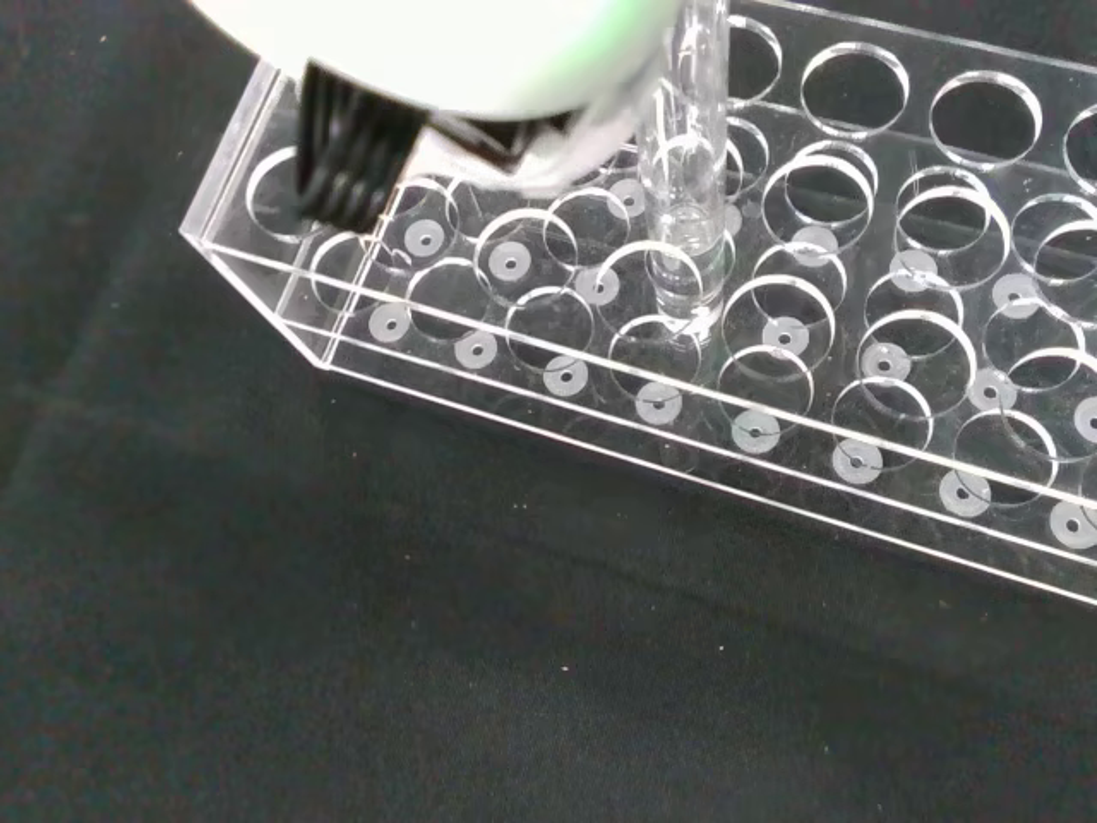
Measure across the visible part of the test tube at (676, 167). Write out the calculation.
Real span ~ 1.6 cm
Edges: (640, 168), (726, 166)
Span in the image = sqrt((726 - 640)**2 + (168 - 166)**2) = 86 px
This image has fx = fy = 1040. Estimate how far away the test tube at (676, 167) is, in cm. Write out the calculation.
Depth = focal length * real span / span in the image = 1040 * 1.6 / 86 = 19.3 cm
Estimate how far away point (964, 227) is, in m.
0.253
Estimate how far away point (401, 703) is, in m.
0.240
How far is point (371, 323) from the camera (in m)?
0.267
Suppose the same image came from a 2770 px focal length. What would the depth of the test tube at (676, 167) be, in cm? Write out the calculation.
Depth = focal length * real span / span in the image = 2770 * 1.6 / 86 = 51.5 cm
